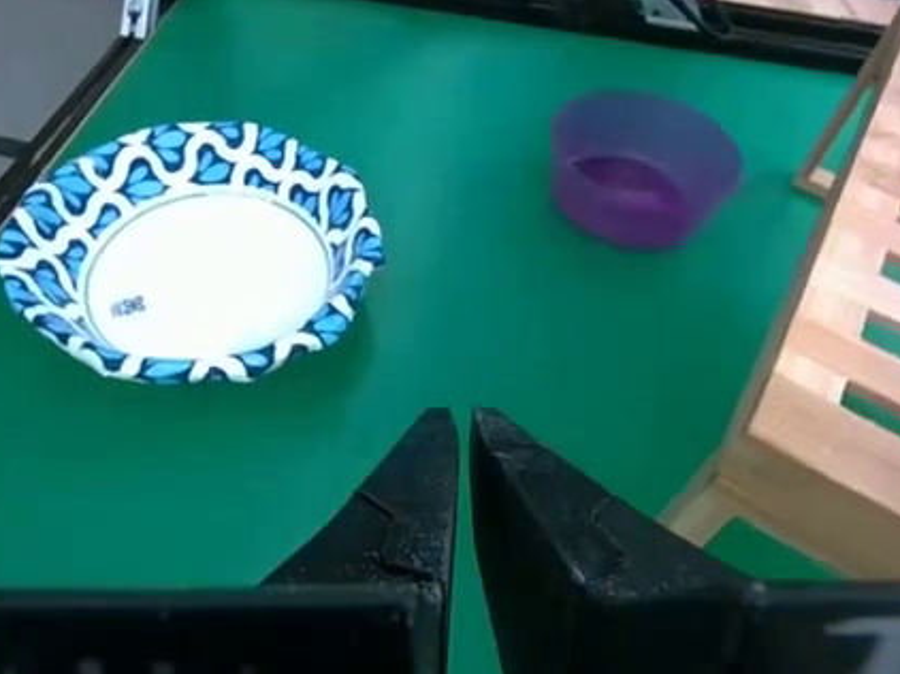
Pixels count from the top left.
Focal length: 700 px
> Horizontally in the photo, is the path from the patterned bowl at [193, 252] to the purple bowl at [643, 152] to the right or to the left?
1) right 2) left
1
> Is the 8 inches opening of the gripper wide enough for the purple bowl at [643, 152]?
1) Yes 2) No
1
